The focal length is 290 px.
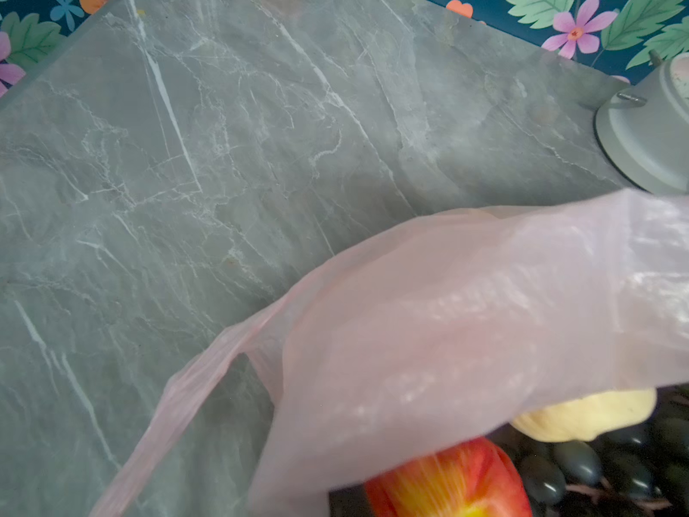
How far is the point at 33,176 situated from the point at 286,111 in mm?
175

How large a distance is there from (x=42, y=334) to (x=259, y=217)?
13.3cm

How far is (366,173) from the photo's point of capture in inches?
8.94

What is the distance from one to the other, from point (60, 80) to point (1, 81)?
0.10m

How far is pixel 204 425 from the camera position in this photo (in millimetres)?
148

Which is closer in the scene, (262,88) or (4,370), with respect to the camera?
(4,370)

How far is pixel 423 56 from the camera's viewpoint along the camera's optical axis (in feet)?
0.96

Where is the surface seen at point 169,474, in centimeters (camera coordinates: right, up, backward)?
(-8.7, -10.0, -13.7)

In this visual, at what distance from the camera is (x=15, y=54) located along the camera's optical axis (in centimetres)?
24.4

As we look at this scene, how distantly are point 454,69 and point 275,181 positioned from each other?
21.9cm

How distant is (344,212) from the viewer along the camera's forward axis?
0.691 feet

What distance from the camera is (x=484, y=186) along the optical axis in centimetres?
24.6

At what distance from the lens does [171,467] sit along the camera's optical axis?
0.455 ft

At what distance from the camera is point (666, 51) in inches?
13.55

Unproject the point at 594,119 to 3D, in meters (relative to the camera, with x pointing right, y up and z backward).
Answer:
(0.248, 0.129, -0.306)

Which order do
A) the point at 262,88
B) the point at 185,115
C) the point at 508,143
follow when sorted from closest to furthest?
1. the point at 185,115
2. the point at 262,88
3. the point at 508,143

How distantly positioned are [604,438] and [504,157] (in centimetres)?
20.0

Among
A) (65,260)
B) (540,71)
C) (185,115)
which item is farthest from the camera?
(540,71)

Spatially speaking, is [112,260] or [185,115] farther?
[185,115]

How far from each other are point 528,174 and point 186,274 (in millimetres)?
280

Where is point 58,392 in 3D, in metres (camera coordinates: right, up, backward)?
(-0.147, -0.064, -0.139)

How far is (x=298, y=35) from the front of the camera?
0.888ft

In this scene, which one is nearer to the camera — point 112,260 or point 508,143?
point 112,260
